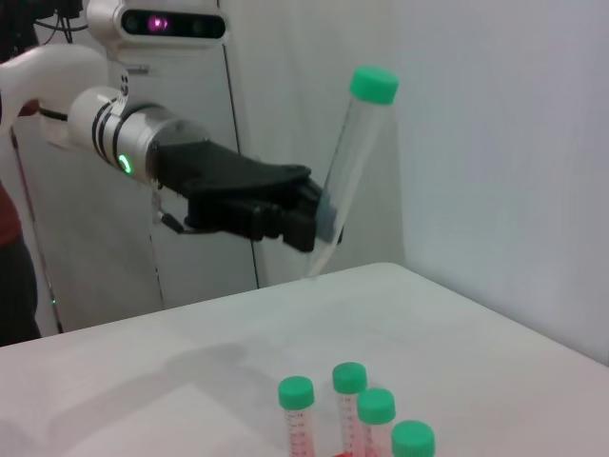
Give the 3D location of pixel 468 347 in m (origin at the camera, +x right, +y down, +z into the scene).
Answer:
(0.174, 0.129, 0.639)

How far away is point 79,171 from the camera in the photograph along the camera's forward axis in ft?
6.197

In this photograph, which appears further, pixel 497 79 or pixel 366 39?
pixel 366 39

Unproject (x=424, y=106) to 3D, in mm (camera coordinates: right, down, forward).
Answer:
(157, -171, 799)

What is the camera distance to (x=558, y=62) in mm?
583

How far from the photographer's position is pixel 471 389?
0.558 meters

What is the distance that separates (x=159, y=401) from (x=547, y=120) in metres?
0.490

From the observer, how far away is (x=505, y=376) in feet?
1.892

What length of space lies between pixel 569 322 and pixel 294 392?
41.8cm

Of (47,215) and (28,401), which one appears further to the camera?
(47,215)

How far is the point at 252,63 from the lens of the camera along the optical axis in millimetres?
1737

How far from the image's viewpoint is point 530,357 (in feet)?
1.998

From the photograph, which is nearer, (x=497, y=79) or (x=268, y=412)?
(x=268, y=412)

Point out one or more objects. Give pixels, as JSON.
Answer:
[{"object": "round green cap", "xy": [375, 86]}]

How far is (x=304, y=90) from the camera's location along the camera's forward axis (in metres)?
1.440

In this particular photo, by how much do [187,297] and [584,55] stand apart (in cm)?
175.1

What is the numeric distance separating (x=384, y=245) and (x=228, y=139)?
3.324 feet

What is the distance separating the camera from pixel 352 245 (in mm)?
1325
